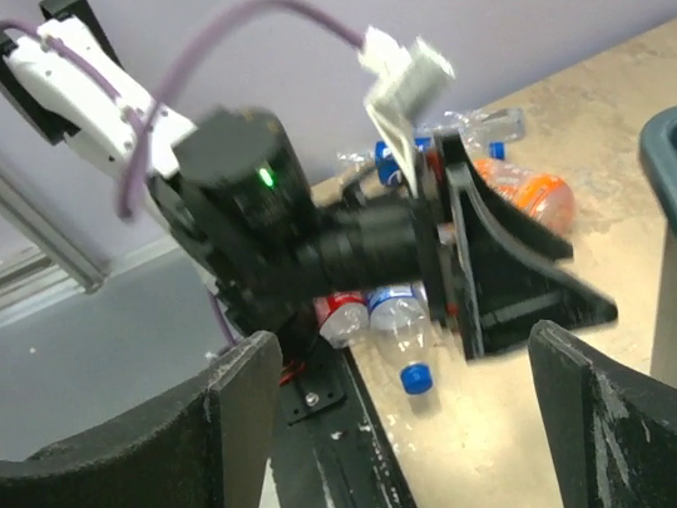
I'd like to know the distance between the blue cap located at x=416, y=379 and the red-label bottle located at x=344, y=319. Use mm.
112 mm

does the blue cap located at x=416, y=379 exceed 240 mm in distance from the camera
yes

What depth would a depth sensor at the camera report for the red-label bottle located at x=344, y=319 in mm?
618 mm

How far does point x=424, y=183 lie from the point of view of this shot in mm?
291 mm

Looking at this photo, would you say point x=398, y=276 is nearer to the camera than point x=168, y=498?
no

Who is nearer to the camera, point x=469, y=212 or point x=538, y=200?
point x=469, y=212

I want to know how far point x=47, y=77 is from the camera. Use mm.
440 mm

Let me know the depth of point x=29, y=62. Use mm.
445 mm

